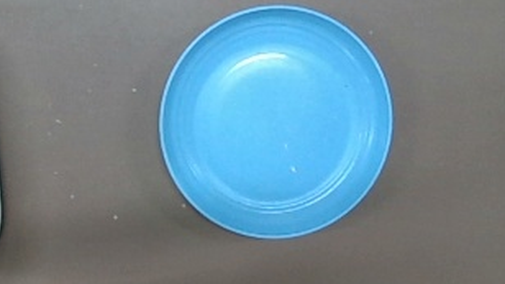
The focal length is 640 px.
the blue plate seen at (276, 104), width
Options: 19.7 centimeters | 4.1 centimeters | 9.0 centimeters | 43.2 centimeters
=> 19.7 centimeters
